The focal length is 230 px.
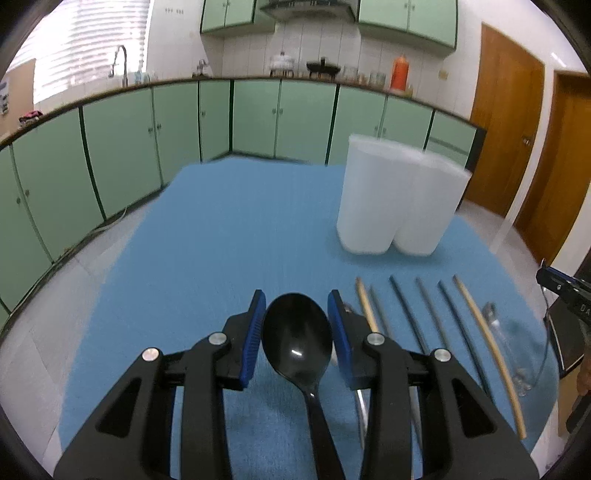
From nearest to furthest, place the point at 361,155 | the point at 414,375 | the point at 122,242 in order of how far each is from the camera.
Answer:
1. the point at 414,375
2. the point at 361,155
3. the point at 122,242

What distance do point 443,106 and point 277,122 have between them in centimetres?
157.4

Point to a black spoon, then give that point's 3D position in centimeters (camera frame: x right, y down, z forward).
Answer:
[296, 342], at (0.0, 4.3, 9.3)

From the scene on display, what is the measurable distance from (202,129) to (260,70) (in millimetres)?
1086

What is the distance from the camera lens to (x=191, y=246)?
0.24m

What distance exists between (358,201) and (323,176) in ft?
0.74

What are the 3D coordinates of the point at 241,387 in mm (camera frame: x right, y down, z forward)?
(-18, 49, 64)

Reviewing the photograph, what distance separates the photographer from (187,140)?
1415mm

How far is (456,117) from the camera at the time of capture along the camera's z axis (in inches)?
45.52

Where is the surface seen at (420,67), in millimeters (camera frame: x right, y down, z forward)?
(1137, -1607, 1378)

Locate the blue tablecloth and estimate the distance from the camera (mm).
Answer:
(207, 240), 251 mm

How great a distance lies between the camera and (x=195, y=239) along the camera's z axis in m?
0.25

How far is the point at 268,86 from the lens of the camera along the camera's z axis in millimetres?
1535

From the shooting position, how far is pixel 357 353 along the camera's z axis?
0.07 m

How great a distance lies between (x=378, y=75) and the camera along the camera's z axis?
1280 millimetres

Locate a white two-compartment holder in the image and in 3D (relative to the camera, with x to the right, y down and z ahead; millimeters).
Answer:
[399, 199], at (108, -45, 218)

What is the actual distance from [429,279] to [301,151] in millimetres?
1762

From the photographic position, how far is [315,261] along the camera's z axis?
243mm

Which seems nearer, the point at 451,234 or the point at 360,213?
the point at 360,213

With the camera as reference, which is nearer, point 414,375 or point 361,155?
point 414,375
